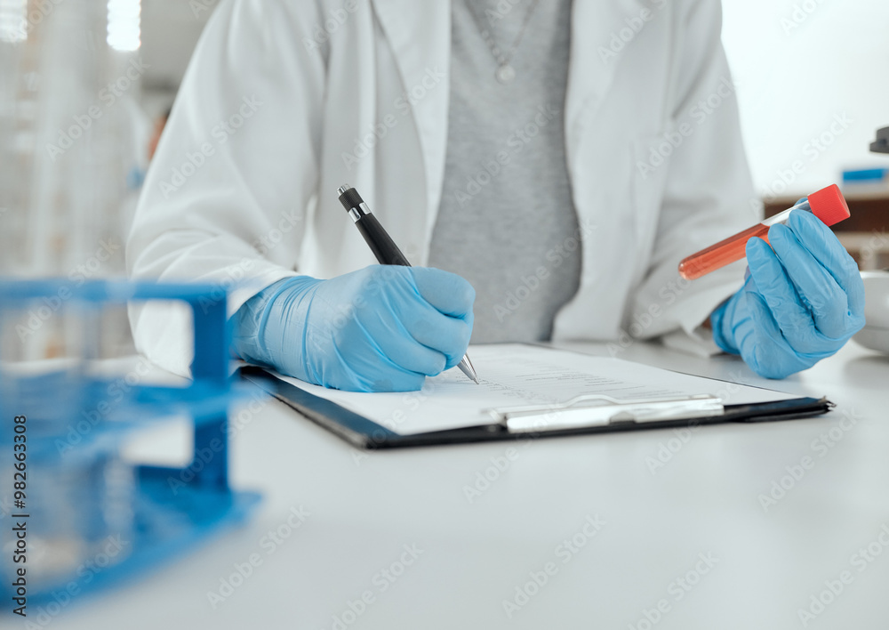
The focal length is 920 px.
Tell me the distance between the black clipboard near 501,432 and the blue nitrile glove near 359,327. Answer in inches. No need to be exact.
Around 4 inches, point to point.

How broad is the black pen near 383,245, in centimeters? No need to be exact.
1 centimeter, roughly.

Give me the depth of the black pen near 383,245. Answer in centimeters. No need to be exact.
It's about 53 centimeters away.

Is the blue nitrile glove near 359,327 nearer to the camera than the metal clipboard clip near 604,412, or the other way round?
That's the metal clipboard clip.

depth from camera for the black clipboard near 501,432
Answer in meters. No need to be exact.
0.39 meters, roughly.

